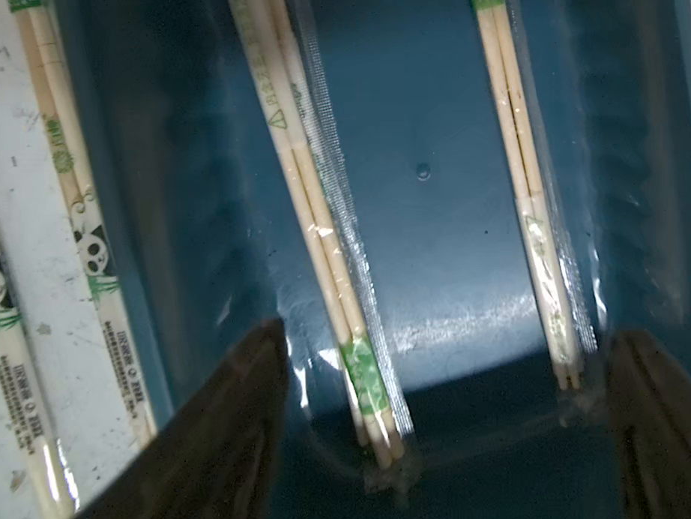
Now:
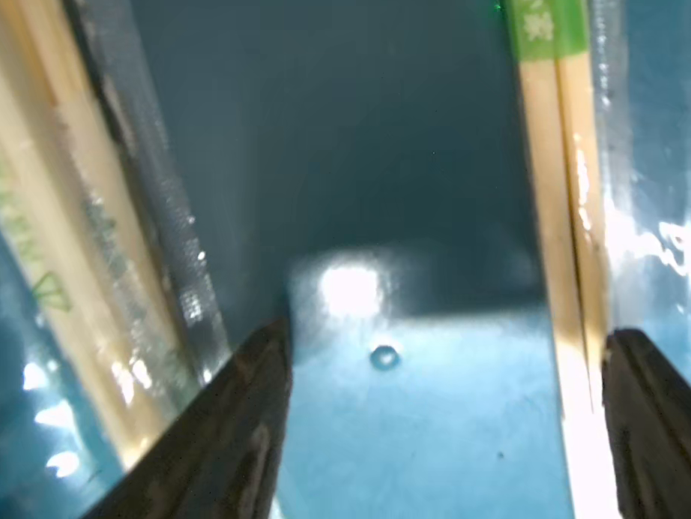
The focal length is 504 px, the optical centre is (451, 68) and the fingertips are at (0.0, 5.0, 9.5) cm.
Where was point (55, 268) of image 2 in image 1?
[281, 108]
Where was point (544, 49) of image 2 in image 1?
[486, 4]
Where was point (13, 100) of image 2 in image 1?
[269, 32]
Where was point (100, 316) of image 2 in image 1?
[297, 134]
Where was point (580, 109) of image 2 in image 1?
[503, 30]
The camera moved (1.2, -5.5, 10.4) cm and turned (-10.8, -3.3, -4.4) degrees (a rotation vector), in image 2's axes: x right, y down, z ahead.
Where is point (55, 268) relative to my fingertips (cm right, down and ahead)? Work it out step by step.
Same point in image 1: (281, 108)
Lens distortion: small
Corrected for the turn = (281, 108) rotated by (10.8, 3.3, 4.4) degrees = (313, 1)
Disparity in y = 1 − 268 = -267 px
Pixels from centre = 1 − 68 = -67 px
Depth = (focal length × move down − pixels from centre × move ahead) ÷ disparity = (504 × (-5.5) − (-67) × 10.4) ÷ (-267) = (-2772 − (-696.8)) ÷ (-267) = -2075.2 ÷ (-267) = 7.8 cm
Right of the camera ≈ -6.1 cm
Down from the camera ≈ 2.9 cm
From the fingertips = (right, down, depth) − fingertips = (-6.1, 2.9, 7.8) − (0.0, 5.0, 9.5) = (-6.1, -2.1, -1.7) cm
Between the fingers? no
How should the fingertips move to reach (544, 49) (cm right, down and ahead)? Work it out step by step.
Same point in image 1: (486, 4)
Lens distortion: small
Corrected for the turn = (486, 4) rotated by (10.8, 3.3, 4.4) degrees = (526, -93)
Disparity in y = -93 − 49 = -142 px
Pixels from centre = -93 − 68 = -161 px
Depth = (focal length × move down − pixels from centre × move ahead) ÷ disparity = (504 × (-5.5) − (-161) × 10.4) ÷ (-142) = (-2772 − (-1674.4)) ÷ (-142) = -1097.6 ÷ (-142) = 7.7 cm
Right of the camera = (x − centre x) × depth ÷ focal length = (544 − 451) × 7.7 ÷ 504 = 1.4 cm
Down from the camera = (y − centre y) × depth ÷ focal length = (49 − 68) × 7.7 ÷ 504 = -0.3 cm
From the fingertips = (right, down, depth) − fingertips = (1.4, -0.3, 7.7) − (0.0, 5.0, 9.5) = (1.4, -5.3, -1.8) cm
Between the fingers? no
